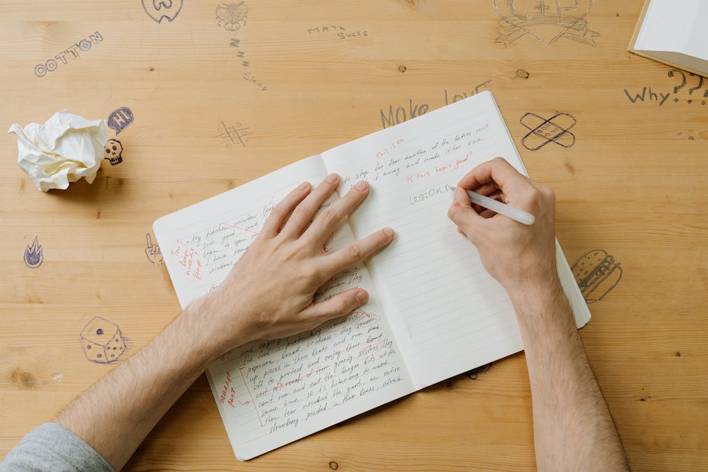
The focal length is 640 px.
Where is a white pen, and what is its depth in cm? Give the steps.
Pixel: (500, 208)
Endpoints: (464, 189), (533, 221)
Apparent size = √((533 − 464)² + (221 − 189)²) = 76 px
Physical size ≈ 7.1 cm
Depth = focal length × physical size / apparent size = 640 × 7.1 / 76 = 59.8 cm
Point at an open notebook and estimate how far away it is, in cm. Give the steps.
Pixel: (398, 279)
Endpoints: (217, 399), (515, 152)
Apparent size = √((515 − 217)² + (399 − 152)²) = 387 px
Physical size ≈ 38.6 cm
Depth = focal length × physical size / apparent size = 640 × 38.6 / 387 = 63.8 cm
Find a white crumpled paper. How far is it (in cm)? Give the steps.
Pixel: (61, 149)
Endpoints: (17, 158), (107, 140)
Apparent size = √((107 − 17)² + (158 − 140)²) = 92 px
Physical size ≈ 9.1 cm
Depth = focal length × physical size / apparent size = 640 × 9.1 / 92 = 63.3 cm
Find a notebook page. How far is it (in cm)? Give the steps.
Pixel: (296, 362)
Endpoints: (214, 199), (335, 421)
Apparent size = √((335 − 214)² + (421 − 199)²) = 253 px
Physical size ≈ 25.1 cm
Depth = focal length × physical size / apparent size = 640 × 25.1 / 253 = 63.5 cm
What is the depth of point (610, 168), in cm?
65.9
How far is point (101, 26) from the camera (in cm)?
68.7
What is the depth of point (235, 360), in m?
0.638
